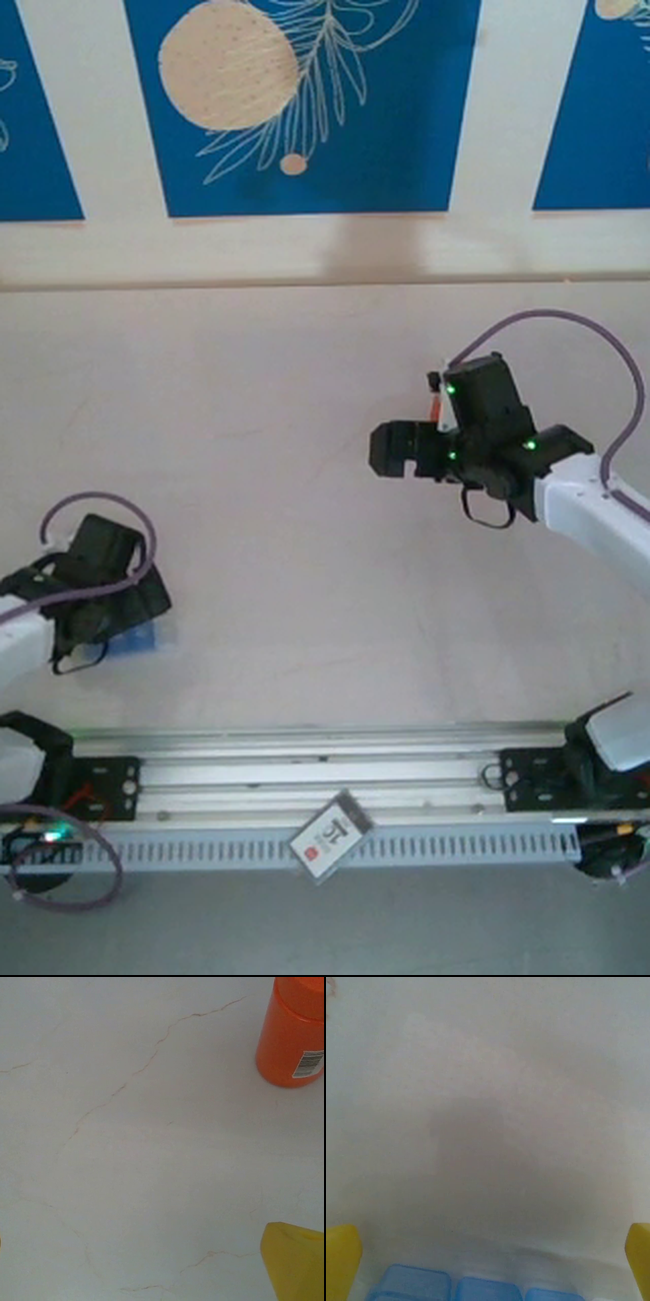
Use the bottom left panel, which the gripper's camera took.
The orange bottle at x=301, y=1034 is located 141 mm from the end effector's fingertips.
